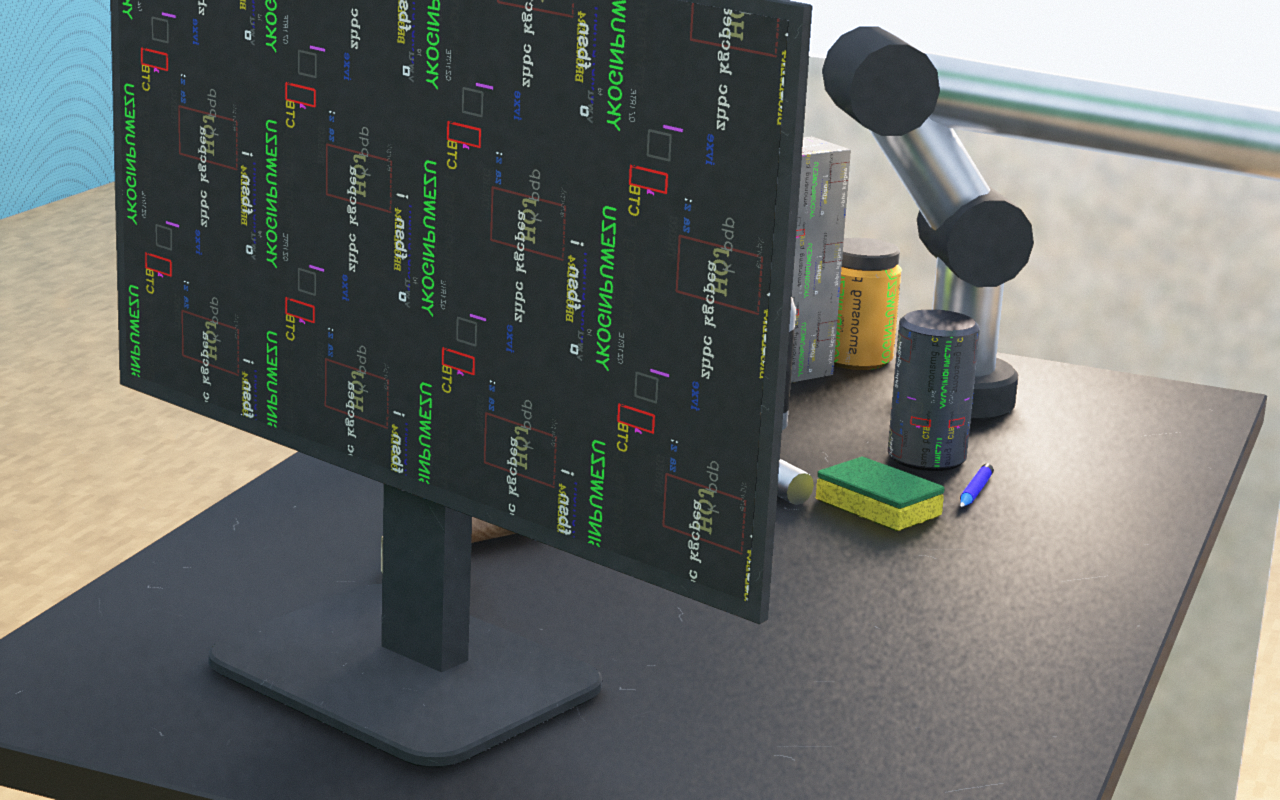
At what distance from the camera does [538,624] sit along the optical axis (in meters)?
1.604

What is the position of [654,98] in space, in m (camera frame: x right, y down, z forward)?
(0.008, -0.164, 1.270)

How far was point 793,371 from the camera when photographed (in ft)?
6.964

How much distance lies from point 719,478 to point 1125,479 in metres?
0.724

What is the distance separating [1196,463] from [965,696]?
1.752 feet

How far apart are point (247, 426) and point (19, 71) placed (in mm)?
4672

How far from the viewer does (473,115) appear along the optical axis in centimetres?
136.0

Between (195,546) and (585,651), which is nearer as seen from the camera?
(585,651)

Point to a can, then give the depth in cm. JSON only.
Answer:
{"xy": [933, 389], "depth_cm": 190.0}

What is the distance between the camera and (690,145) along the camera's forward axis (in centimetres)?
126.2

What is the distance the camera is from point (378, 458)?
1.480 metres

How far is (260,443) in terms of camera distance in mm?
4540

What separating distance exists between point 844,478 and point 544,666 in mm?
399

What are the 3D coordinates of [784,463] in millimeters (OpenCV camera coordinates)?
(115, 50, 1851)

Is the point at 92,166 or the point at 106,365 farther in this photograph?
the point at 92,166

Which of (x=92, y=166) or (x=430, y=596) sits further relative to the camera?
(x=92, y=166)

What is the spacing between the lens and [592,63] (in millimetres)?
1293

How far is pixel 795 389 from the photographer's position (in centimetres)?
210.9

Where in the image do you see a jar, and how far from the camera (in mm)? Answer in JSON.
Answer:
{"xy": [867, 304], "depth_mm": 2146}
